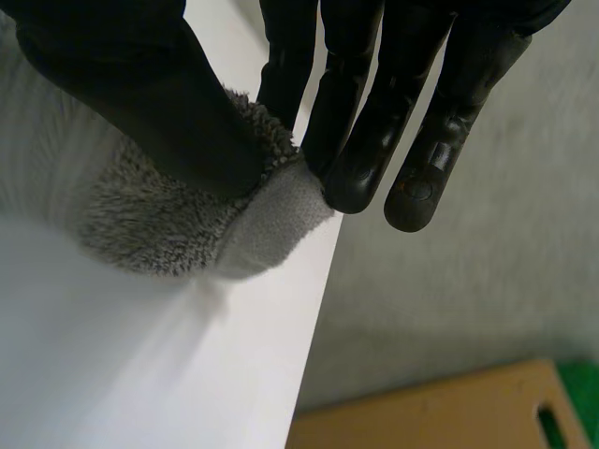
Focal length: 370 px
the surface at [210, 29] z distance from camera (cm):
44.8
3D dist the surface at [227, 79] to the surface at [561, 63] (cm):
48.2
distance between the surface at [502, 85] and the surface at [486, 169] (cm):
13.9
